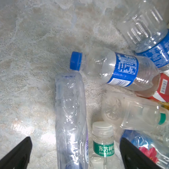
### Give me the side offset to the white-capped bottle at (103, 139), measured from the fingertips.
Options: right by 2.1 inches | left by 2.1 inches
right by 2.1 inches

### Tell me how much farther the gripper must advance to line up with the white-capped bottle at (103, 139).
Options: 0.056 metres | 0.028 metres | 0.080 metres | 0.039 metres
0.056 metres

